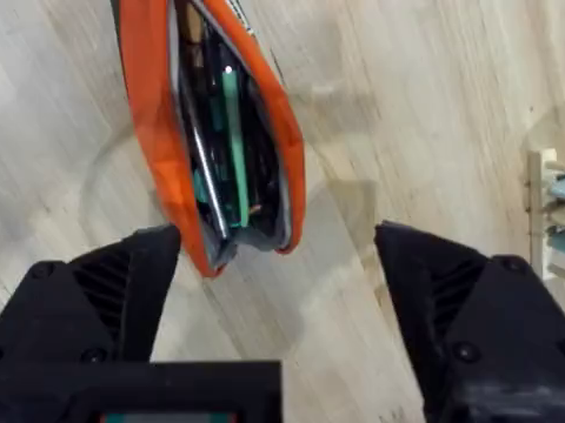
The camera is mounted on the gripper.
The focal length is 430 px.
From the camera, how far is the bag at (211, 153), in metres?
Its depth is about 0.297 m.
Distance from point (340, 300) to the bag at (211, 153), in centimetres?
It comes to 19.0 cm.
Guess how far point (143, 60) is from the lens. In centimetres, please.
I'd say 25.5 cm.
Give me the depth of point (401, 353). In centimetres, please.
42.8 cm, roughly.
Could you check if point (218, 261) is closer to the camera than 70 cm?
Yes
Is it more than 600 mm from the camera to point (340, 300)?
No
